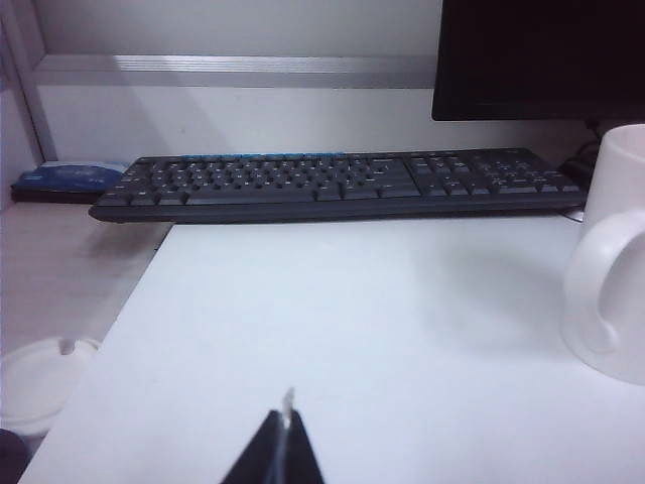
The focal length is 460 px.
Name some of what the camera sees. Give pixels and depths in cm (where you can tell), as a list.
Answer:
- keyboard (333, 184): 43.3 cm
- cup (615, 262)

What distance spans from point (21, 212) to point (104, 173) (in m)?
0.102

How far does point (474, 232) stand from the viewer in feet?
1.322

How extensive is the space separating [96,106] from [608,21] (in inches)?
22.46

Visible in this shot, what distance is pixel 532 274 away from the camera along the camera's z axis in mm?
345

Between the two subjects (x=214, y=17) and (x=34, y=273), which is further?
(x=214, y=17)

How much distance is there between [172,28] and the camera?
1.834 feet

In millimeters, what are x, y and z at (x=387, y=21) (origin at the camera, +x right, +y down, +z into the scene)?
(68, -269, 558)

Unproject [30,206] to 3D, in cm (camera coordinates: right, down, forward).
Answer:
(-36.6, -4.5, 56.0)

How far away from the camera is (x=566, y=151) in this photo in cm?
62.2

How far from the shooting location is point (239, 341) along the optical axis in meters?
0.280

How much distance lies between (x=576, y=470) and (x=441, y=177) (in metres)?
0.292

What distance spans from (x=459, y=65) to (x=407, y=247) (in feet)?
0.546

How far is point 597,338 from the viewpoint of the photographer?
0.246 m

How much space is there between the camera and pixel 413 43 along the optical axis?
57.1 centimetres

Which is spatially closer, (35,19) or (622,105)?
(622,105)

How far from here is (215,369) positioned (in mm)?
260

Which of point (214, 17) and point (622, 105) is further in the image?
point (214, 17)
